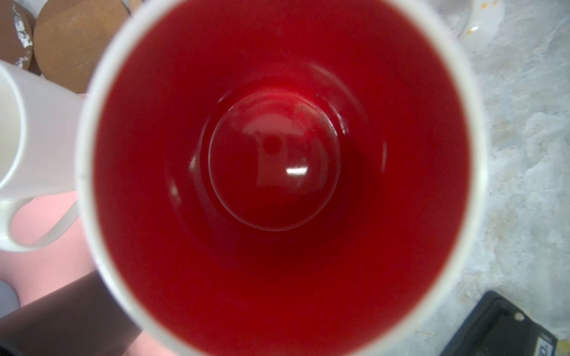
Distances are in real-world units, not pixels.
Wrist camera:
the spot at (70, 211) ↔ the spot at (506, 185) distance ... 0.398 m
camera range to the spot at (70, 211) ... 0.168 m
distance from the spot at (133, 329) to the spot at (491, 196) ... 0.364 m
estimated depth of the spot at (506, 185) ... 0.194 m
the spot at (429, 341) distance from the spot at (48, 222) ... 0.421 m
